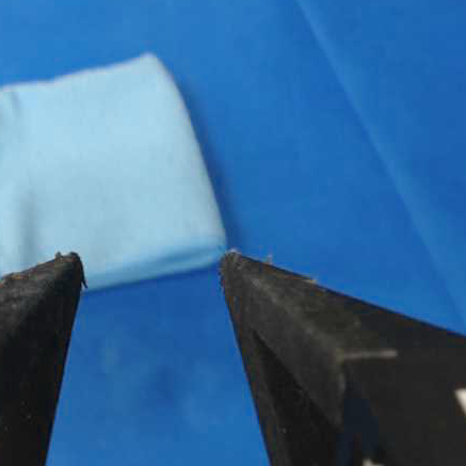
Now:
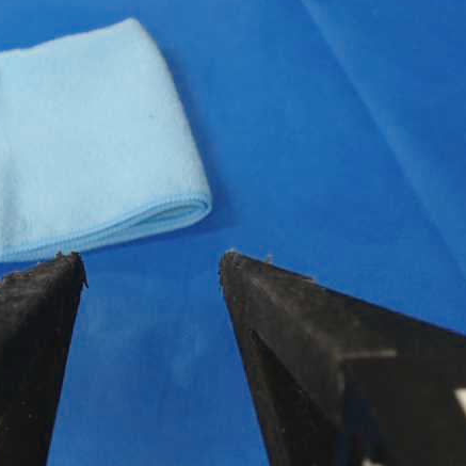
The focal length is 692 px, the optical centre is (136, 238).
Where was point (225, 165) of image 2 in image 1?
[239, 206]
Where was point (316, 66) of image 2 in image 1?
[328, 108]
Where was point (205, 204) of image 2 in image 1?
[219, 246]
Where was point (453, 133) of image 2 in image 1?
[460, 182]
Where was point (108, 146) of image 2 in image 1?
[126, 185]
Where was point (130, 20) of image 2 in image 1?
[148, 56]
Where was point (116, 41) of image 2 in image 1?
[135, 78]
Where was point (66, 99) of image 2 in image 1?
[85, 135]
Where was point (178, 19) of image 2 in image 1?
[195, 55]
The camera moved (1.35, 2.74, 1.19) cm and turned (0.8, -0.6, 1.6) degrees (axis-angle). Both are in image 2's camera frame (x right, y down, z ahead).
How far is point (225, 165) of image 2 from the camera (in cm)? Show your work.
Same point in image 1: (239, 206)
Lens distortion: small
Corrected for the turn = (239, 206) rotated by (-0.8, 0.6, -1.6) degrees = (246, 213)
Disparity in y = 213 - 165 = 48 px
Pixels from centre = 213 - 238 = -25 px
Depth = (focal length * move down - pixels from centre * move ahead) / disparity = (692 * 2.74 - (-25) * 1.19) / 48 = (1896.08 - (-29.75)) / 48 = 1925.83 / 48 = 40.1 cm
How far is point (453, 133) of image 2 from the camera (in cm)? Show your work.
Same point in image 1: (460, 182)
Lens distortion: small
Corrected for the turn = (460, 182) rotated by (-0.8, 0.6, -1.6) degrees = (467, 182)
Disparity in y = 182 - 133 = 49 px
Pixels from centre = 182 - 238 = -56 px
Depth = (focal length * move down - pixels from centre * move ahead) / disparity = (692 * 2.74 - (-56) * 1.19) / 49 = (1896.08 - (-66.64)) / 49 = 1962.72 / 49 = 40.1 cm
